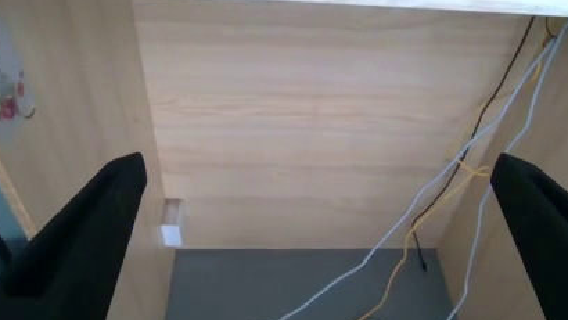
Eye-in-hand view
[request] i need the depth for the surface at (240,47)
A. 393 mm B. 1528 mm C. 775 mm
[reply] C
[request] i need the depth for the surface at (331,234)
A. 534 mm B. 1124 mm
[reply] B
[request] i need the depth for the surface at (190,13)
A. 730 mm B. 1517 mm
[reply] A
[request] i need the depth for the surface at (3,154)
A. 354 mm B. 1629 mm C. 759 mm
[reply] A
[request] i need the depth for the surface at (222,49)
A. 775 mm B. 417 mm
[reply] A
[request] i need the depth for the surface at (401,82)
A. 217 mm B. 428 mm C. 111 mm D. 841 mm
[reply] D
